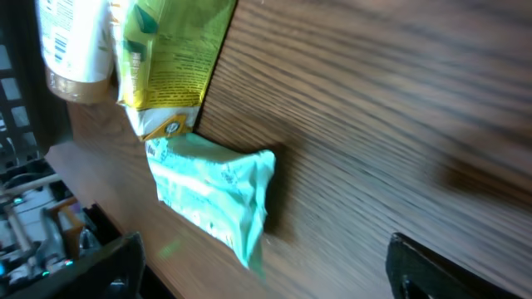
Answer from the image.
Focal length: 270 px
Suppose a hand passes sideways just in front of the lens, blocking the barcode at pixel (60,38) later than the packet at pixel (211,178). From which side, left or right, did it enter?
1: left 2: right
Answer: 2
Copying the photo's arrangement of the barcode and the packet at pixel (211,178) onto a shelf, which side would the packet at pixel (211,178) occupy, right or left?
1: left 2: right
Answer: 2
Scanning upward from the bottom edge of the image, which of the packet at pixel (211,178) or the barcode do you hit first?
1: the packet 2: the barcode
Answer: 1
